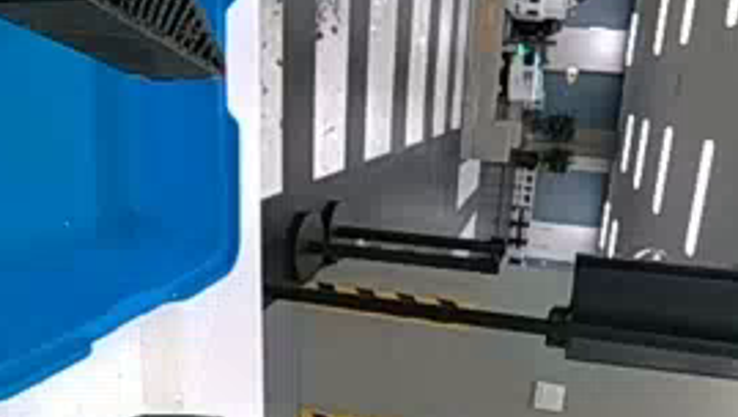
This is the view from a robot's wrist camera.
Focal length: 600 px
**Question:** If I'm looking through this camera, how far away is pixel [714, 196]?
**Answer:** 523.7 cm

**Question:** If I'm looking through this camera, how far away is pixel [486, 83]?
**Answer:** 697.6 cm

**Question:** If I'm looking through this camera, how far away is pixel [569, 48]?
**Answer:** 1061.9 cm

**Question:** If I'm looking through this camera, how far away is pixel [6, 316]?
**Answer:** 32.7 cm

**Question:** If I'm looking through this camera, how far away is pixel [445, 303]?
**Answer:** 258.7 cm

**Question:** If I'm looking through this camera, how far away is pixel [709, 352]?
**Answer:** 152.1 cm

